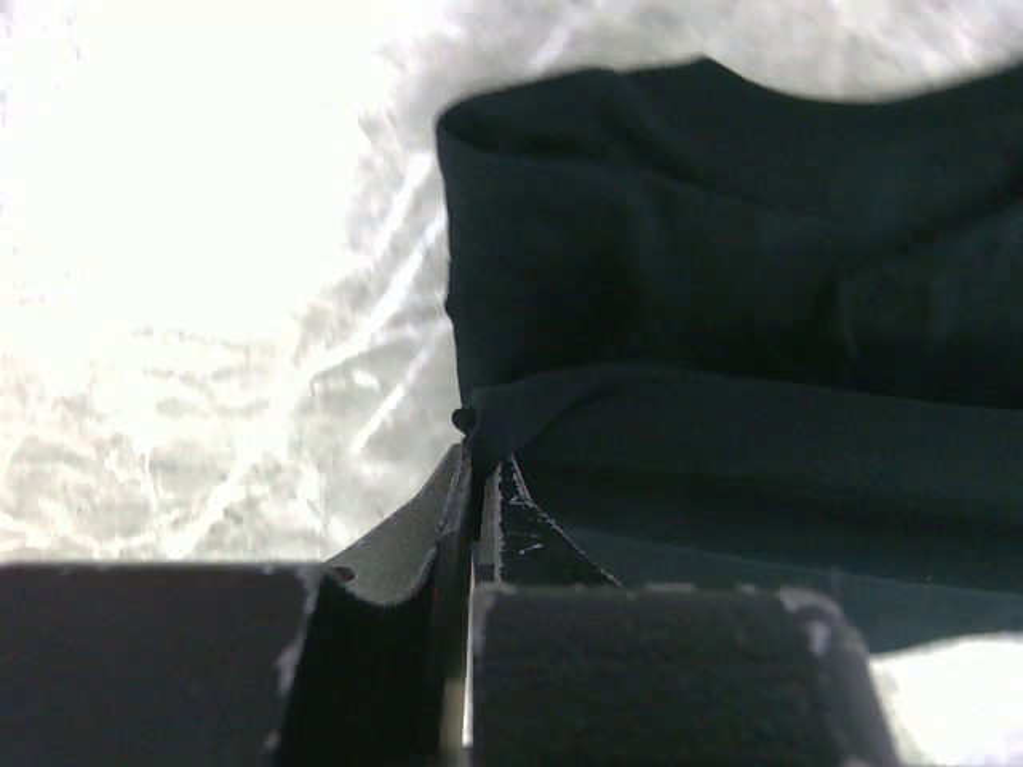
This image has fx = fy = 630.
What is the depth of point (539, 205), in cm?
18.5
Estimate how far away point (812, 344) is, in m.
0.216
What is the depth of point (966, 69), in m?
0.186
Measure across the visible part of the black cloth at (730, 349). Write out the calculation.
Physical size ≈ 13.6 cm
Endpoints: (730, 72), (730, 553)
Size in the image = 553 − 72 = 481 px
